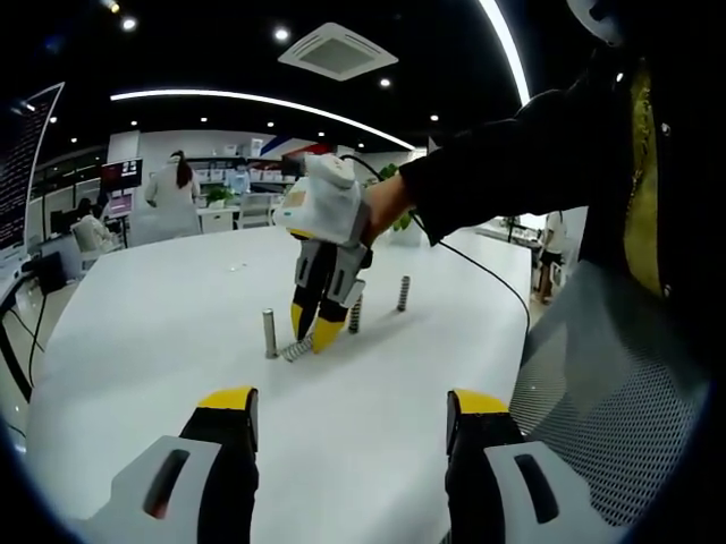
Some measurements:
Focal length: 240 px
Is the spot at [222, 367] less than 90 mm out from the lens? no
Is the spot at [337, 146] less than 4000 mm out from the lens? no
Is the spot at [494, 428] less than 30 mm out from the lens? no
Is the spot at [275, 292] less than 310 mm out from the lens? no
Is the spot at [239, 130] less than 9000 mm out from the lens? yes
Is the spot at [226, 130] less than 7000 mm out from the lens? yes
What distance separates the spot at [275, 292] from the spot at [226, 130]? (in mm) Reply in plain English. Straight-line distance, the spot at [275, 292] to the spot at [226, 130]: 5928 mm.
